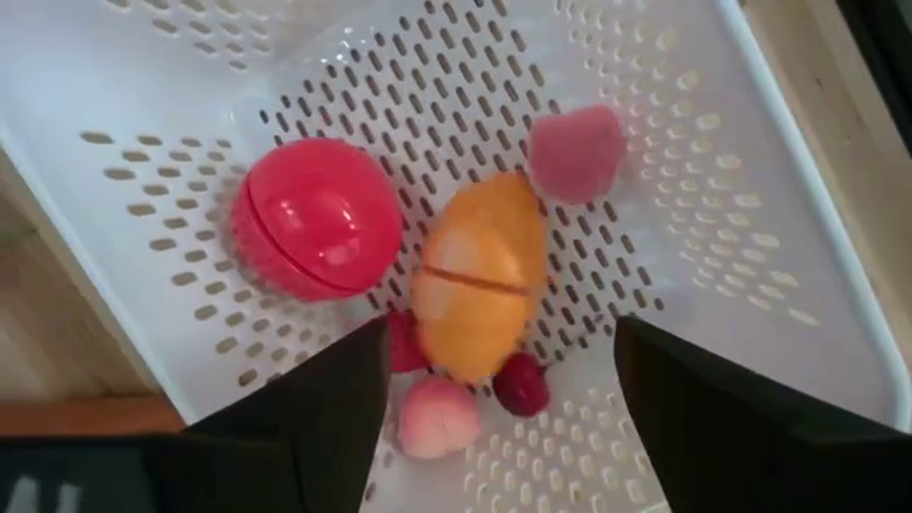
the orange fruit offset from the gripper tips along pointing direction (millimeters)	40
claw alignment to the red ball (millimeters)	left 55, up 19
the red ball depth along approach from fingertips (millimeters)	32
